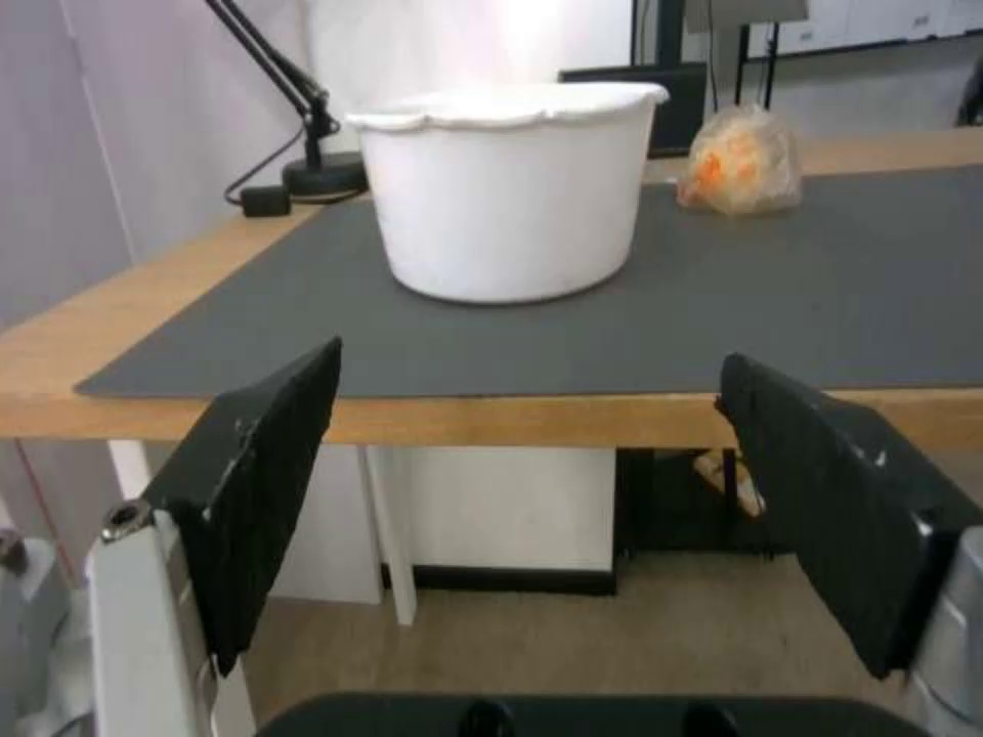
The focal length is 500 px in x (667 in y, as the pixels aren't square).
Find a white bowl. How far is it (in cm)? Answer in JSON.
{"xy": [507, 185], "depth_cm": 30.3}
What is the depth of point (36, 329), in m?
0.371
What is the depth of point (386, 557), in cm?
114.4
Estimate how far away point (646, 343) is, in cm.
29.5
